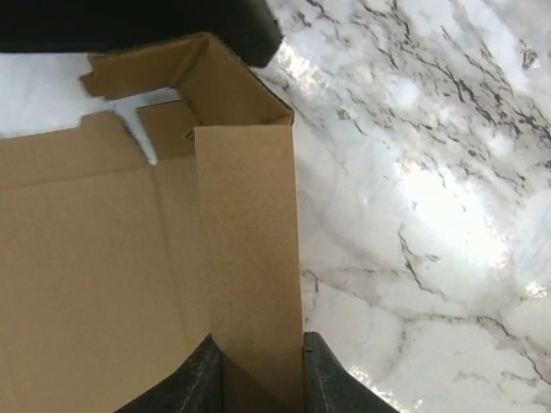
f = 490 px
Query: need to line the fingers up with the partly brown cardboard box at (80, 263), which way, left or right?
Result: I'd say left.
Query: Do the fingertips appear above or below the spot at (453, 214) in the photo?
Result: In the photo, the fingertips are below the spot at (453, 214).
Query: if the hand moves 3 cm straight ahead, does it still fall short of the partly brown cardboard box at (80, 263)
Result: yep
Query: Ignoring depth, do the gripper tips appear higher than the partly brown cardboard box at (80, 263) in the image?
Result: Nope.
